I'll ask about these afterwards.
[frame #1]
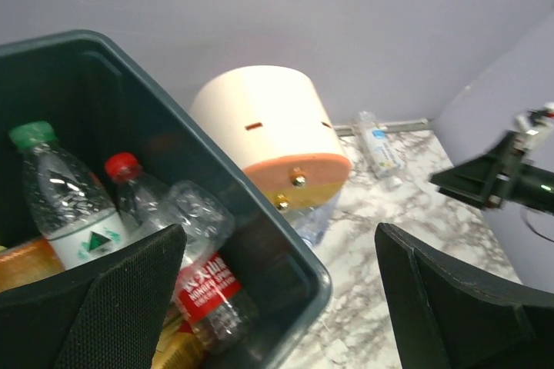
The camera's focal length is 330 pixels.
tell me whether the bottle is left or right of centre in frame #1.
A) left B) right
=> A) left
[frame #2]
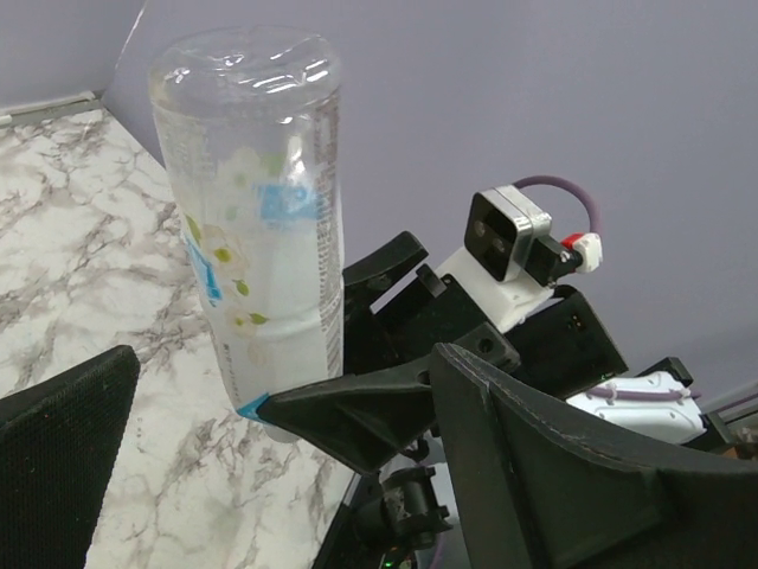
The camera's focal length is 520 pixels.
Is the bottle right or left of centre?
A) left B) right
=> A) left
